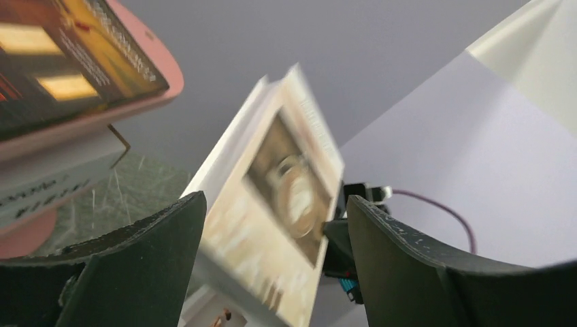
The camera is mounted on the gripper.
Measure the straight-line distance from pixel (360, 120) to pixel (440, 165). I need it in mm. 290 mm
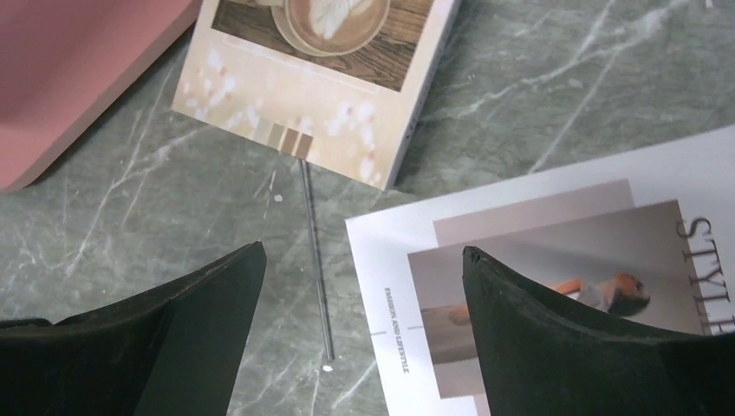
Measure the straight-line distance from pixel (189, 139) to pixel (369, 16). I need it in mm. 194 mm
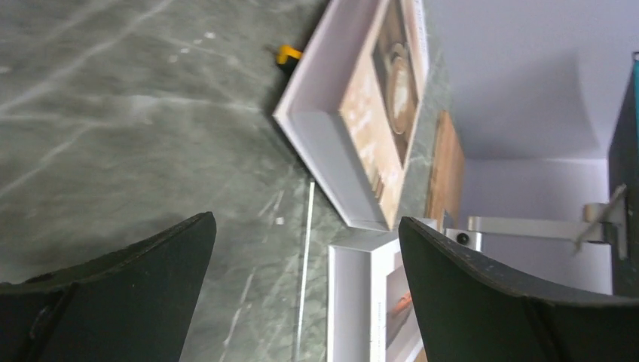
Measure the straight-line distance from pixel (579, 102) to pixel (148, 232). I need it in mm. 761 mm
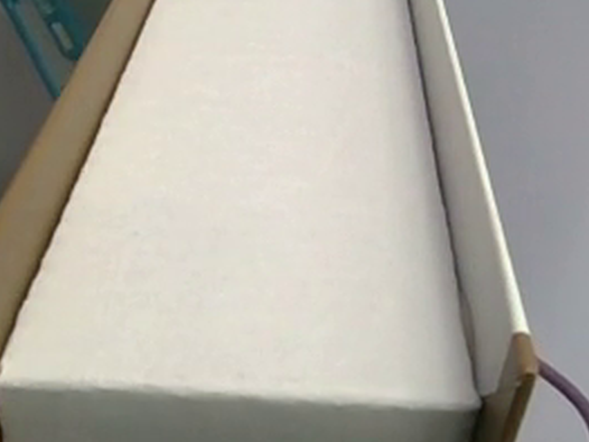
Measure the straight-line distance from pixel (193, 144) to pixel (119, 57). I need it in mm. 21 mm
